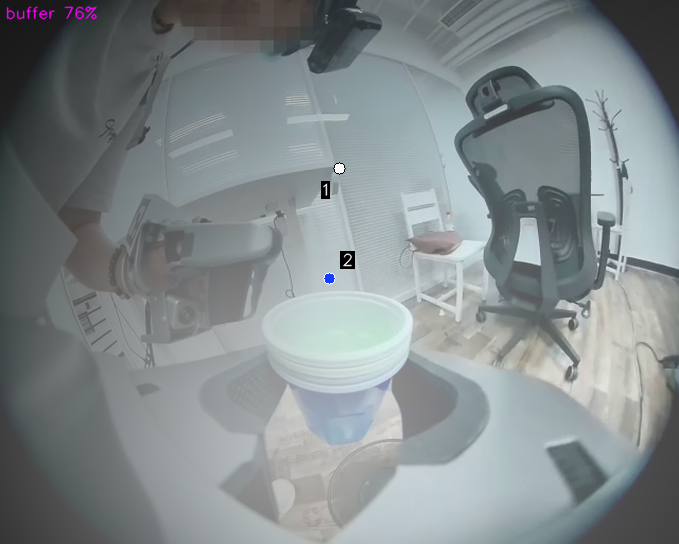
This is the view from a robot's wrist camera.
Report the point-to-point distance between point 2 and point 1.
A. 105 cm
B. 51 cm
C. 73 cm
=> C
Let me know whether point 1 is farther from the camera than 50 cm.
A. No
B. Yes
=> B
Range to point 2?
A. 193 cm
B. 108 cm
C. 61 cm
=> B
